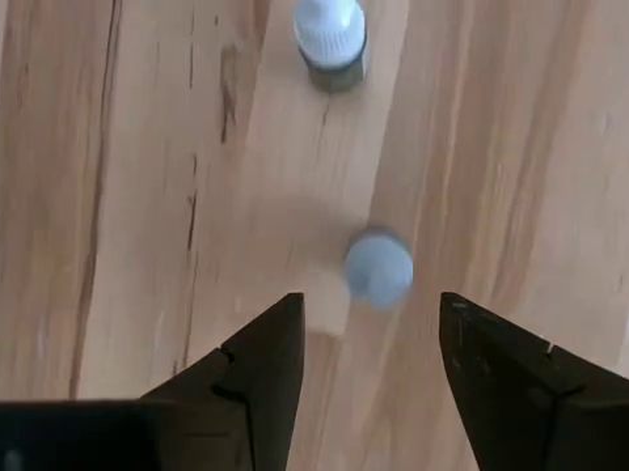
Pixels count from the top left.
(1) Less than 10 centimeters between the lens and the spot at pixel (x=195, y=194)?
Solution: no
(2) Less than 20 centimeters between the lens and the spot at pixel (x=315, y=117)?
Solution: yes
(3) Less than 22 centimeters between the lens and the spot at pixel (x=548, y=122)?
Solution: yes
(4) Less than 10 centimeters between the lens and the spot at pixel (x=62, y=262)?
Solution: no
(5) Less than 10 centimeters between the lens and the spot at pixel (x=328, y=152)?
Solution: no
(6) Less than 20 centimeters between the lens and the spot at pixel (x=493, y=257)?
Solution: yes
